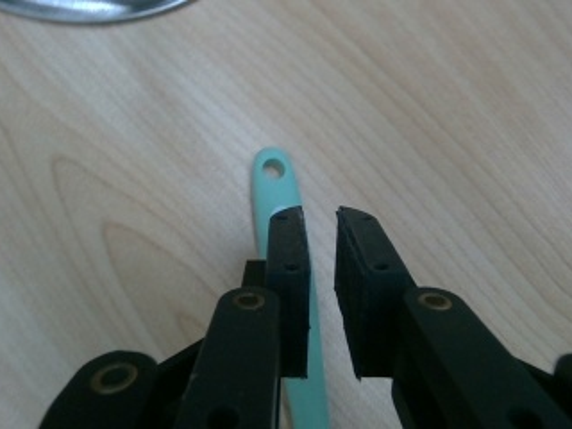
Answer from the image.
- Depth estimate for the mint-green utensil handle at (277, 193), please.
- Depth: 140 mm.
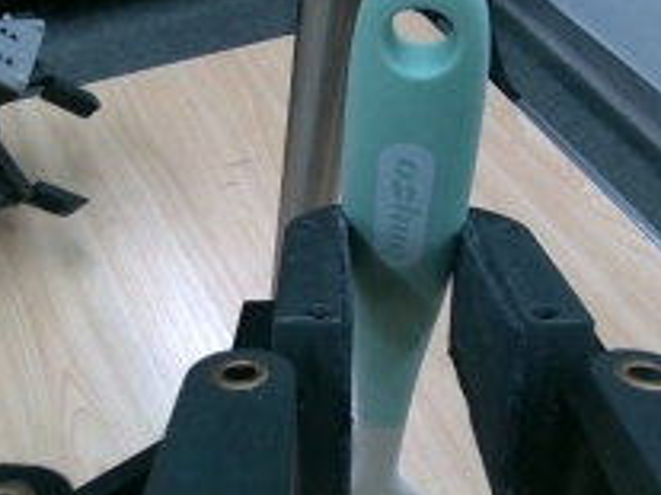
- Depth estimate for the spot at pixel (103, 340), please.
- Depth: 483 mm.
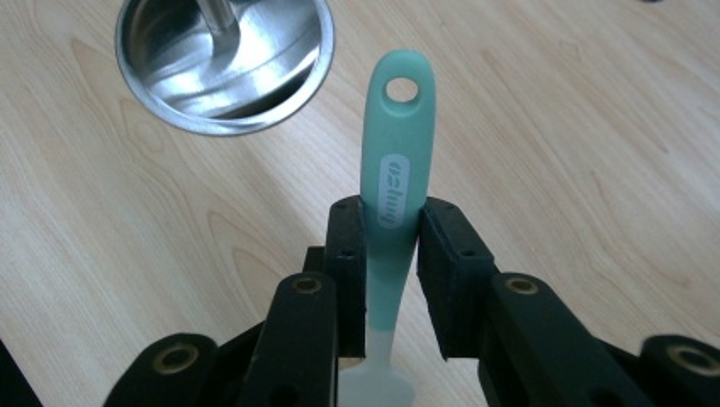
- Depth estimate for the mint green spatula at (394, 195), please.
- Depth: 96 mm.
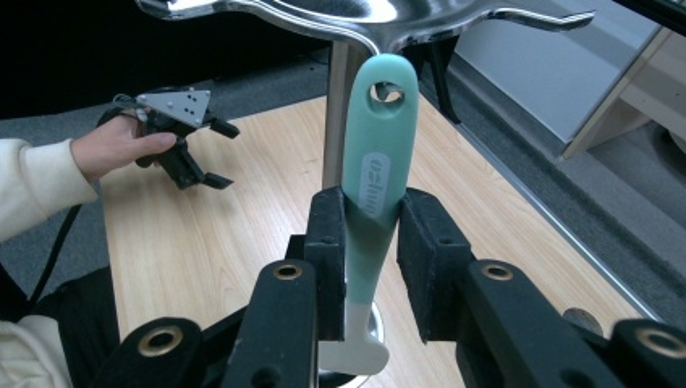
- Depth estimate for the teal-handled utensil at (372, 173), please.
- Depth: 94 mm.
